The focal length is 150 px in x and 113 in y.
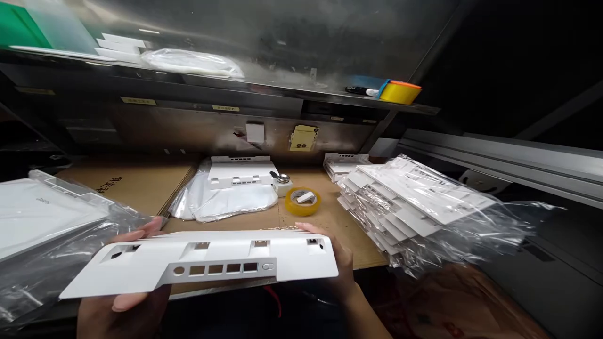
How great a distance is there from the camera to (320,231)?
0.222 meters

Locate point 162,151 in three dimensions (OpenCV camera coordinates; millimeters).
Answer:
(-521, -95, 560)

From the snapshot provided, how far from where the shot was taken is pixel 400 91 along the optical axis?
388mm

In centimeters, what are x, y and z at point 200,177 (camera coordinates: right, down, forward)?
(-34.3, 3.3, 51.2)

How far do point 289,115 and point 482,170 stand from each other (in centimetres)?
72.7

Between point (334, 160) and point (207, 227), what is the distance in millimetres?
557

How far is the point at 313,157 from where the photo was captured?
70.1cm

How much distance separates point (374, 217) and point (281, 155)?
0.460 m

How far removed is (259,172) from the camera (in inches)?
21.20

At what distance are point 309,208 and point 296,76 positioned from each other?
51.9 centimetres

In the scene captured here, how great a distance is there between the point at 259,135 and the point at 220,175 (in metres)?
0.226

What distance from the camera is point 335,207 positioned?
50.0cm

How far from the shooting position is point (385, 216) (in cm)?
34.0

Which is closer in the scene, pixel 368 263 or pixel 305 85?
pixel 368 263

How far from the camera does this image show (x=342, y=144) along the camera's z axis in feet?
2.184

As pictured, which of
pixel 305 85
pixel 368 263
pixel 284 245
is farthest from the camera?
pixel 305 85

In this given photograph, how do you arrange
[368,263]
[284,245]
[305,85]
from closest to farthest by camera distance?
[284,245] → [368,263] → [305,85]

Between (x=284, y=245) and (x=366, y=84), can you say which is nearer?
(x=284, y=245)

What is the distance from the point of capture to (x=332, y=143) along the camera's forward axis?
2.156 feet

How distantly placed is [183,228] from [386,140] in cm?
99.2

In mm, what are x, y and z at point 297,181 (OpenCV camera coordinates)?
(-9, 59, 613)

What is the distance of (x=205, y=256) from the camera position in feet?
0.486
